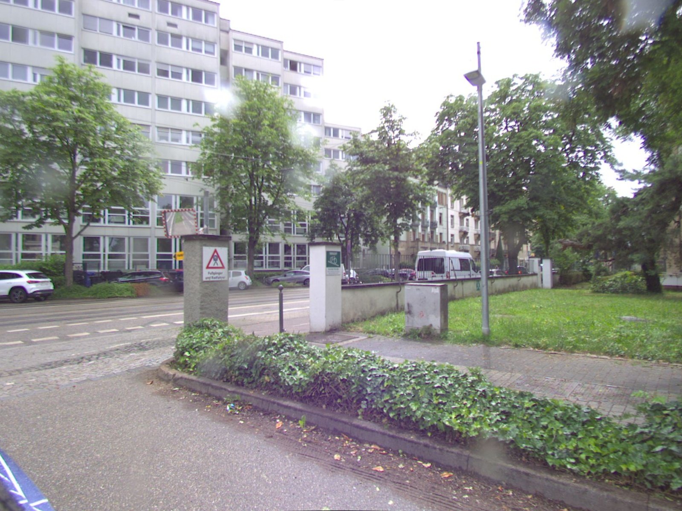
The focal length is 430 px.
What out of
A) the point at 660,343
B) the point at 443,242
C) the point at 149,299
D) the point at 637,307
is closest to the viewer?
the point at 660,343

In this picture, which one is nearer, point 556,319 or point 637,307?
point 556,319

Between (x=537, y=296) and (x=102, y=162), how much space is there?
21.2m

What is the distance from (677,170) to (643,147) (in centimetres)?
741

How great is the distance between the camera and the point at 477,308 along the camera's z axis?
468 inches

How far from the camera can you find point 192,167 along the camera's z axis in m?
33.8

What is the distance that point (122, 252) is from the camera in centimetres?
4014

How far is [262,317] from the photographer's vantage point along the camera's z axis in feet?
46.4

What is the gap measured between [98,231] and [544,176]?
113ft

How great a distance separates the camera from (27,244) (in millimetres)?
35656

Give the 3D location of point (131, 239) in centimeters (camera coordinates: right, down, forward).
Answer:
(-1774, -137, 3598)

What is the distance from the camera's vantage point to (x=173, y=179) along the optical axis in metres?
37.5

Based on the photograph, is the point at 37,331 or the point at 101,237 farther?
the point at 101,237

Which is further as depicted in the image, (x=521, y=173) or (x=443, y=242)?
(x=443, y=242)

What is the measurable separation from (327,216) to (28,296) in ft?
84.1

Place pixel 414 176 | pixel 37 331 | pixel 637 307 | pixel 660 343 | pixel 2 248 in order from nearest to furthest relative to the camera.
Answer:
pixel 660 343, pixel 37 331, pixel 637 307, pixel 414 176, pixel 2 248

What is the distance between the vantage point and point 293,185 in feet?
105

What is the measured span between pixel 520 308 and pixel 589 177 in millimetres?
23941

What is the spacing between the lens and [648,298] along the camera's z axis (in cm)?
1526

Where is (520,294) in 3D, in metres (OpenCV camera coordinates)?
(7.74, 1.65, 18.30)

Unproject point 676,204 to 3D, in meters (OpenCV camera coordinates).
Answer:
(11.80, -1.74, 14.92)

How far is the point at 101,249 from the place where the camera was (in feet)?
115

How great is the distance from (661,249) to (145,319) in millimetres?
18215
